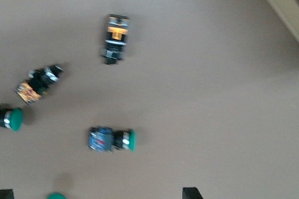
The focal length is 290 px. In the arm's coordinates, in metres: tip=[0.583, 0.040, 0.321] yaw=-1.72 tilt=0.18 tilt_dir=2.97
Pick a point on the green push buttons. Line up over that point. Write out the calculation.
Green push buttons: pixel (112, 139)
Where the gripper would land: (109, 66)
Gap right in the picture ≈ 0.003 m
Gap up in the picture ≈ -0.123 m
Picture right, in the arm's axes = (cos(yaw), sin(yaw)) = (cos(-1.72), sin(-1.72)) = (-0.149, -0.989)
Picture up, in the arm's axes = (-sin(yaw), cos(yaw)) = (0.989, -0.149)
Move = gap right * picture right + gap up * picture up = 0.003 * (-0.149, -0.989) + (-0.123) * (0.989, -0.149) = (-0.122, 0.015) m
New position = tip + move = (0.583, 0.040) + (-0.122, 0.015) = (0.461, 0.055) m
Distance to move = sqrt((-0.122)^2 + 0.015^2) = 0.123 m
Lined up before moving (within 0.02 m)? 0.123 >= 0.02, so no
